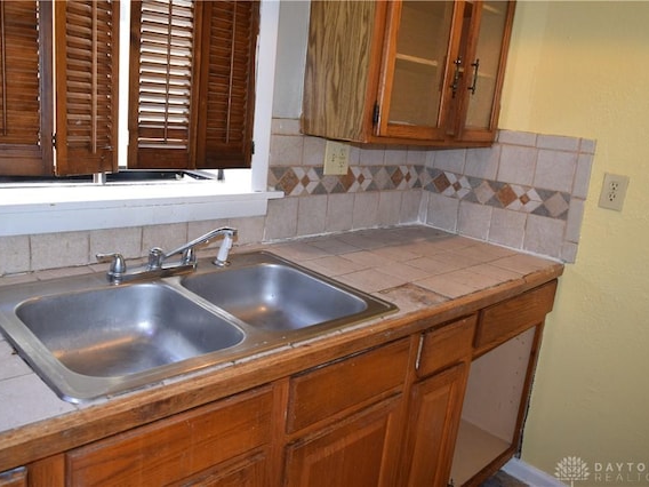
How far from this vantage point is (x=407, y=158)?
7.55ft

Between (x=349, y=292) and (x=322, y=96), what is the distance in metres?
0.66

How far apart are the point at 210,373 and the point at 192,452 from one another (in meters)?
0.15

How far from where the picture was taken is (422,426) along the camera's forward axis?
5.14ft

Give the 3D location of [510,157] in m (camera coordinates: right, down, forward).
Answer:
(0.69, -0.32, 2.12)

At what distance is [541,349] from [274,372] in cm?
136

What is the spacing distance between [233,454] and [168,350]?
37cm

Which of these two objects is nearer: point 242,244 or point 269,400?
point 269,400

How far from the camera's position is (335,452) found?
1.31m

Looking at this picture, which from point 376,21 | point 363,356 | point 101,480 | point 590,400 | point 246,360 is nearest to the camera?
point 101,480

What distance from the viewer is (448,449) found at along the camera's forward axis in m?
1.72

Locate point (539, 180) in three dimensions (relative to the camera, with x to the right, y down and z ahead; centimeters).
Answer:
(78, -23, 205)

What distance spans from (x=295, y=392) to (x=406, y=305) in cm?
40

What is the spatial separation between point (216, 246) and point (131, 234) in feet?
0.92

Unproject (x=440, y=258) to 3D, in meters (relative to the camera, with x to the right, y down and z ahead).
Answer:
(0.39, 0.05, 1.89)

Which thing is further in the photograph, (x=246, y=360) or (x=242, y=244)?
(x=242, y=244)

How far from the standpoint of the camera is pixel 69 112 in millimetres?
1353

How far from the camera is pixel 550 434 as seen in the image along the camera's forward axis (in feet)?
7.00

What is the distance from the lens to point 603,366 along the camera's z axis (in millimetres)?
1969

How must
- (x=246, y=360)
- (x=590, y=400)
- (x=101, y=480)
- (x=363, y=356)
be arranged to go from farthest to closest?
(x=590, y=400), (x=363, y=356), (x=246, y=360), (x=101, y=480)

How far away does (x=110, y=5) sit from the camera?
1.37m

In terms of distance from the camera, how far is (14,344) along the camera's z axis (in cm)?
101
